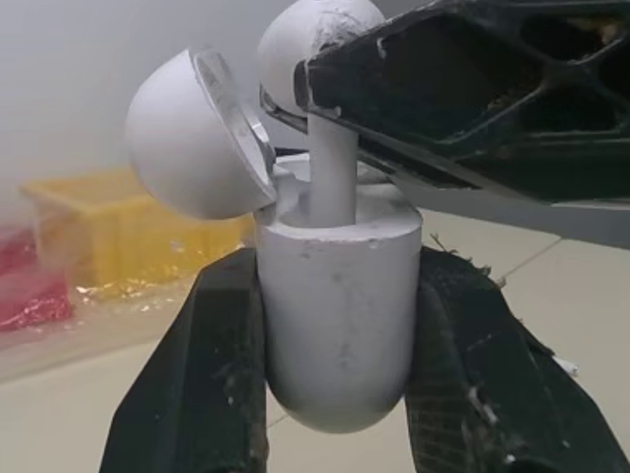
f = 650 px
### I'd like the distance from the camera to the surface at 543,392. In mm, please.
65 mm

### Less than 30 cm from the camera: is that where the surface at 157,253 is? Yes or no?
no

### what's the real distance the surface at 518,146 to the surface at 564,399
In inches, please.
1.0 in

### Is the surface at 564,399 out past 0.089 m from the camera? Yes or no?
no

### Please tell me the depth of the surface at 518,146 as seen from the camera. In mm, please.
67 mm

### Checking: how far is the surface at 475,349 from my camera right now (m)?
0.068 m

